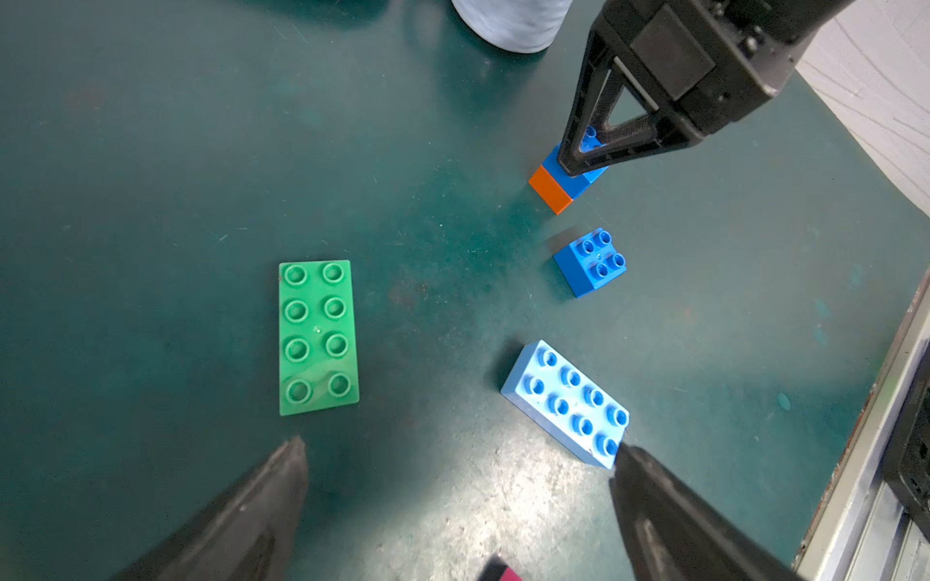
**Question:** A curtain drawn across the picture starting from the right side would cover which first, the light blue brick at (547, 388) or the long green plastic brick at (317, 359)?
**Answer:** The light blue brick

**Question:** An arrow in the image starts at the long green plastic brick at (317, 359) and ends at the light blue brick at (547, 388). Ignoring vertical movement, which way does it point, left or right?
**Answer:** Right

